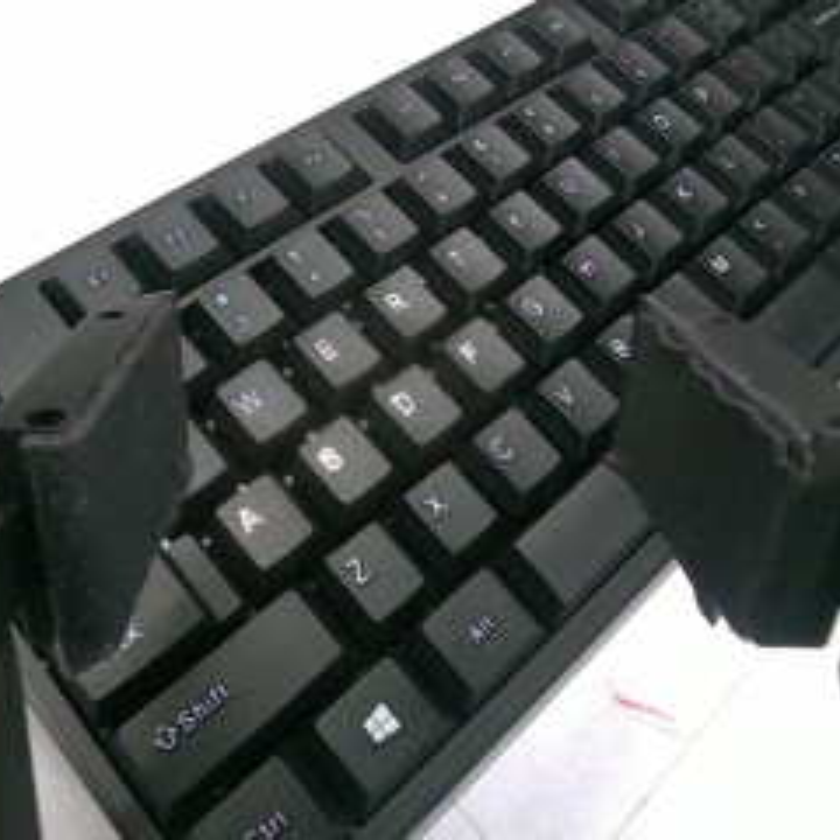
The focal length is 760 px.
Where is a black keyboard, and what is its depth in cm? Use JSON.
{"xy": [747, 159], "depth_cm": 19.1}
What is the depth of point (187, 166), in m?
0.20
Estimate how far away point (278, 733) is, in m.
0.12
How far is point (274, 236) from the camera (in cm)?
16.7
